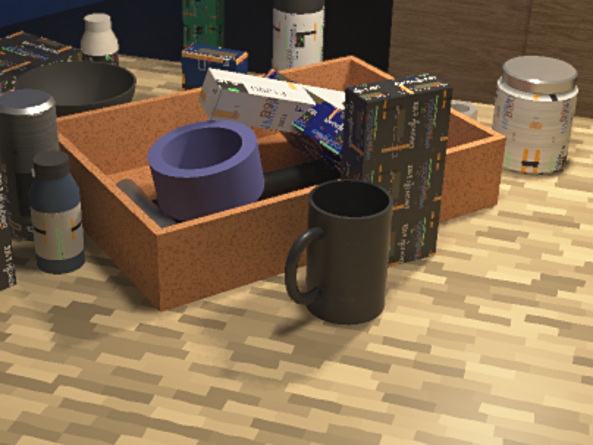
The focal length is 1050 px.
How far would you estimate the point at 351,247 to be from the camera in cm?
84.1

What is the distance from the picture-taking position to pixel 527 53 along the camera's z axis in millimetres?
2550

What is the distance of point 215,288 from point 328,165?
232mm

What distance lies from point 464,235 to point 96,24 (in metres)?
0.519

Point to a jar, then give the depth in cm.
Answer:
[535,113], 109.0 cm

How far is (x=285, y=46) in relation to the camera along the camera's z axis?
1246mm

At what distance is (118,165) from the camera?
110.1cm

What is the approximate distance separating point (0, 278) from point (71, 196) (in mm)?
93

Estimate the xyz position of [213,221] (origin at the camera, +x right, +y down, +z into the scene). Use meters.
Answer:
(-0.069, -0.001, 0.876)

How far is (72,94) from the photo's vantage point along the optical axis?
1244 mm

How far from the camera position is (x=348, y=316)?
873 millimetres

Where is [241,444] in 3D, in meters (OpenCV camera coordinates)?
(-0.039, 0.157, 0.746)

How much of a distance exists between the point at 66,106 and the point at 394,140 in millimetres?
407

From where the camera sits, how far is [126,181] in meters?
1.031

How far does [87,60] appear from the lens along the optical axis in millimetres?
1244
